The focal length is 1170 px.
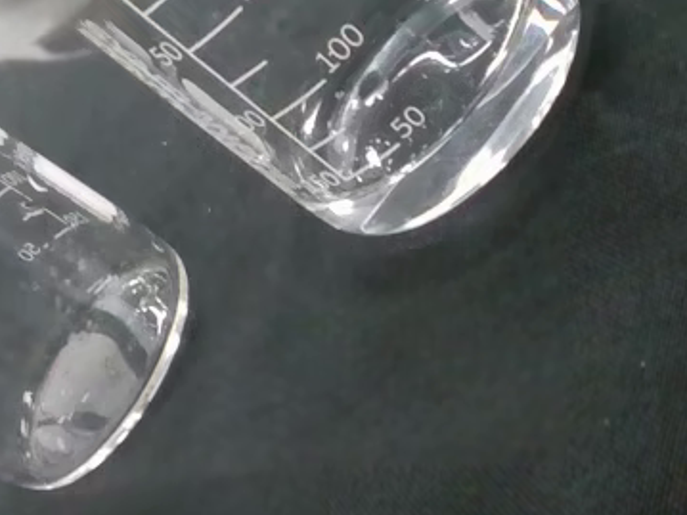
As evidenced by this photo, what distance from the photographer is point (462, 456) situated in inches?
6.54

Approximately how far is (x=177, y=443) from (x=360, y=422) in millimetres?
52

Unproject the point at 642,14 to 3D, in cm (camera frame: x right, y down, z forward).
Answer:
(4.8, -3.9, 19.3)

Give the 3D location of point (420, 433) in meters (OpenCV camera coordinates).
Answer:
(0.012, 0.027, 0.175)

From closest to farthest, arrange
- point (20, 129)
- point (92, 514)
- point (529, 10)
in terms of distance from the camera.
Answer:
point (529, 10)
point (92, 514)
point (20, 129)

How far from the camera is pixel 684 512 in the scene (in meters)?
0.135

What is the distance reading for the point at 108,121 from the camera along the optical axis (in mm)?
352

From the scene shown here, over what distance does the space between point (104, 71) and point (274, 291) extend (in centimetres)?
17.6

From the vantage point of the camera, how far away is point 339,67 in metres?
0.183

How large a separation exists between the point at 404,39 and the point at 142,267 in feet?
0.302

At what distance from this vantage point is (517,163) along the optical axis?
19.4 centimetres

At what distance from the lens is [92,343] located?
0.787ft

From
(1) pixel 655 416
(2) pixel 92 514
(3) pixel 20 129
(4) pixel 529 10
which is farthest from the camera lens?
(3) pixel 20 129

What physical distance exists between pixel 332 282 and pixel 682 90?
0.235 feet

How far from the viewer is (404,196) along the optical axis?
19.8 centimetres

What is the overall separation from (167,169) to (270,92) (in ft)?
0.397

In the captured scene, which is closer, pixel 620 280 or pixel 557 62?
pixel 620 280

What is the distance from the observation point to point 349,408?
19.1cm

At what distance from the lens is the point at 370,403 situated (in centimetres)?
18.8

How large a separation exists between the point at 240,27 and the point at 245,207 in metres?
0.085

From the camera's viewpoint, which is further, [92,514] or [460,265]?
[92,514]

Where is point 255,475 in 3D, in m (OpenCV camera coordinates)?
(-0.015, 0.038, 0.200)

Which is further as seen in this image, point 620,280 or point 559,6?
point 559,6
